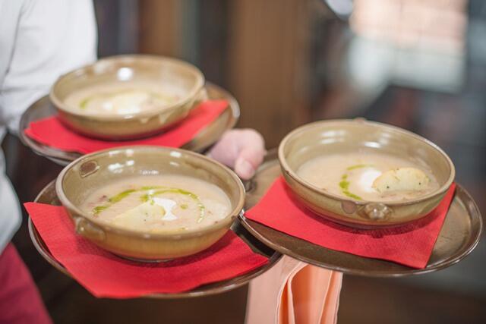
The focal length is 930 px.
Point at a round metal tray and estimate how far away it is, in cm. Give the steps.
Position in the image: (194, 292)
Opposite edges: (30, 228), (267, 269)
Apparent size = √((267 − 30)² + (269 − 228)²) = 241 px
Real size ≈ 20.7 cm
Depth = focal length × real size / apparent size = 930 × 20.7 / 241 = 79.9 cm
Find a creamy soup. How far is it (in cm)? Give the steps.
Position in the image: (159, 203)
Opposite edges: (81, 206), (230, 203)
Apparent size = √((230 − 81)² + (206 − 203)²) = 149 px
Real size ≈ 13.2 cm
Depth = focal length × real size / apparent size = 930 × 13.2 / 149 = 82.4 cm
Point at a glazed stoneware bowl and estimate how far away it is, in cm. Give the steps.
Position in the image: (145, 165)
Opposite edges: (55, 189), (242, 207)
Apparent size = √((242 − 55)² + (207 − 189)²) = 188 px
Real size ≈ 16.6 cm
Depth = focal length × real size / apparent size = 930 × 16.6 / 188 = 82.1 cm
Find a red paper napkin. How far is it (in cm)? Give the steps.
Position in the image: (136, 273)
Opposite edges: (47, 246), (266, 262)
Apparent size = √((266 − 47)² + (262 − 246)²) = 220 px
Real size ≈ 18.4 cm
Depth = focal length × real size / apparent size = 930 × 18.4 / 220 = 77.8 cm
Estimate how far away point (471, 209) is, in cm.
87.6
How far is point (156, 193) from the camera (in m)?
0.845
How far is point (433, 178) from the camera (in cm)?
89.2
